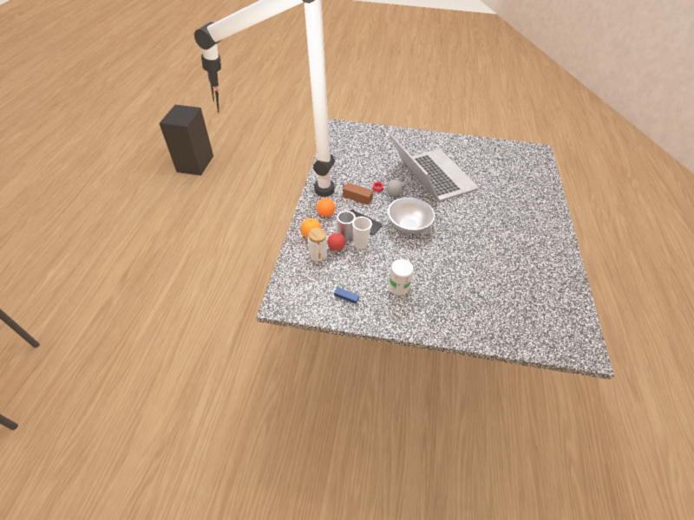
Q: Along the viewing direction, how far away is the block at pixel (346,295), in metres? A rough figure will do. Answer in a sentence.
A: The camera is 1.4 m from the block at pixel (346,295).
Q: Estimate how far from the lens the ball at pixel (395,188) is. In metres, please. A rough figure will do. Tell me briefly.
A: Looks like 1.7 m.
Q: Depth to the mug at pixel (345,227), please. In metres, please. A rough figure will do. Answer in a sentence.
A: It's 1.5 m away.
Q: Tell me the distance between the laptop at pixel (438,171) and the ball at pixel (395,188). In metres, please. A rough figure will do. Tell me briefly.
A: Straight line: 0.3 m.
